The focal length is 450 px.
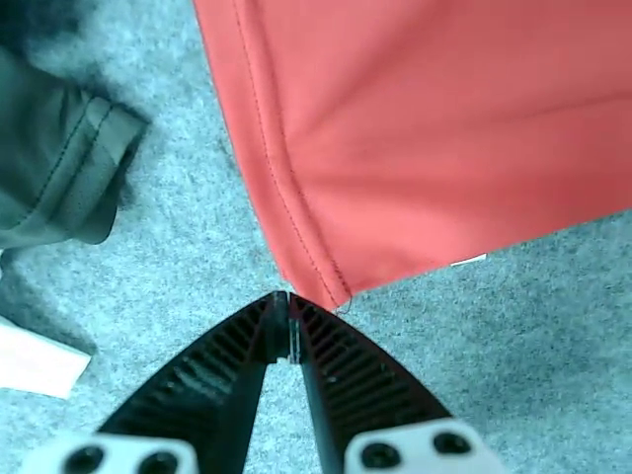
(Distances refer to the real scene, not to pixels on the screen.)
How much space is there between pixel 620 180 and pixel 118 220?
19.6cm

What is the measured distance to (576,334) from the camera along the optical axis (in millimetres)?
197

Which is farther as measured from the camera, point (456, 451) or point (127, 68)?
point (127, 68)

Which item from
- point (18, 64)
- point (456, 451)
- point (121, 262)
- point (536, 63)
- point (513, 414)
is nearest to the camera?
point (456, 451)

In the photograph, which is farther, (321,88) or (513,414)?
(513,414)

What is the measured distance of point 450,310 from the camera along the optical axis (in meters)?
0.194

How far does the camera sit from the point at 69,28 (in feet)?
0.501

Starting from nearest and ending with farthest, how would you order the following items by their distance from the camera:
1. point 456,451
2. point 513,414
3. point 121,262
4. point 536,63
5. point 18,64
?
point 456,451 → point 18,64 → point 536,63 → point 121,262 → point 513,414

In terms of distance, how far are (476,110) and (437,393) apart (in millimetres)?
130

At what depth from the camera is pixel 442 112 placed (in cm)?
16.1

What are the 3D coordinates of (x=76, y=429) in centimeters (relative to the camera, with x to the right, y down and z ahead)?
(-11.2, 9.7, 22.1)

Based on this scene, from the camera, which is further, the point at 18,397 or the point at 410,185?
the point at 18,397

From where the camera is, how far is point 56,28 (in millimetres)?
153

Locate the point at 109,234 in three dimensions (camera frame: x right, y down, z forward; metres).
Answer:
(-0.072, 0.001, 0.167)

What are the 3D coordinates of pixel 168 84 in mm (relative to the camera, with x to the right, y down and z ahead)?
(-48, -52, 159)

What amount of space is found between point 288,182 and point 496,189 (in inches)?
3.12

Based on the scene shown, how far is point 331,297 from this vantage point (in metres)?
0.184

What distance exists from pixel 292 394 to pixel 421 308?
2.84 inches

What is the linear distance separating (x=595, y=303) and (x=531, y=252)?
0.130ft

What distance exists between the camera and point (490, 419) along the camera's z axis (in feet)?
0.707

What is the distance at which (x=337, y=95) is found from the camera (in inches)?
6.23

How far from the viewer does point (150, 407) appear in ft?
0.279

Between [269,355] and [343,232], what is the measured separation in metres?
0.073
